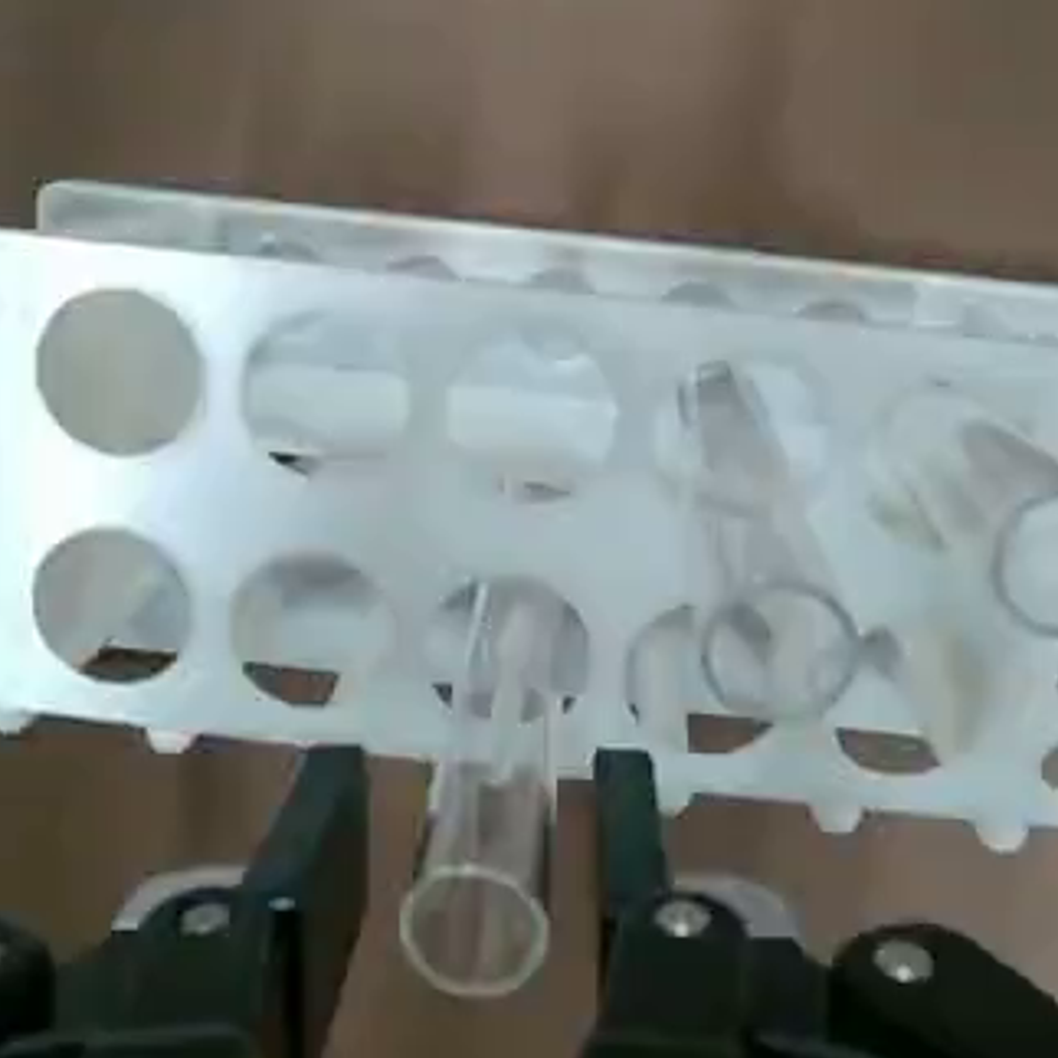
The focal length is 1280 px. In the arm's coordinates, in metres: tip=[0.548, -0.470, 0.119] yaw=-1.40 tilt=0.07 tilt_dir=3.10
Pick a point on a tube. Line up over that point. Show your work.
Tube: at (492, 820)
Spot straight below the gripper: (482, 815)
Error right in the picture ~ 0.003 m
Error up in the picture ~ 0.009 m
Picture right, in the arm's axes = (cos(yaw), sin(yaw)) = (cos(-1.40), sin(-1.40)) = (0.170, -0.985)
Picture up, in the arm's axes = (-sin(yaw), cos(yaw)) = (0.985, 0.170)
Move = error right * picture right + error up * picture up = 0.003 * (0.170, -0.985) + 0.009 * (0.985, 0.170) = (0.009, -0.001) m
Target = tip + move = (0.548, -0.470) + (0.009, -0.001) = (0.557, -0.471) m
Length of the move = sqrt(0.009**2 + (-0.001)**2) = 0.009 m
Already lined up (within 0.02 m)? 0.009 < 0.02, so yes
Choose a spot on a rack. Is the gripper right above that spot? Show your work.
Rack: at (578, 522)
Spot straight below the gripper: (482, 815)
Error right in the picture ~ 0.012 m
Error up in the picture ~ 0.032 m
Picture right, in the arm's axes = (cos(yaw), sin(yaw)) = (cos(-1.40), sin(-1.40)) = (0.170, -0.985)
Picture up, in the arm's axes = (-sin(yaw), cos(yaw)) = (0.985, 0.170)
Move = error right * picture right + error up * picture up = 0.012 * (0.170, -0.985) + 0.032 * (0.985, 0.170) = (0.034, -0.006) m
Target = tip + move = (0.548, -0.470) + (0.034, -0.006) = (0.582, -0.476) m
Length of the move = sqrt(0.034**2 + (-0.006)**2) = 0.035 m
Lined up (within 0.02 m)? 0.035 >= 0.02, so no
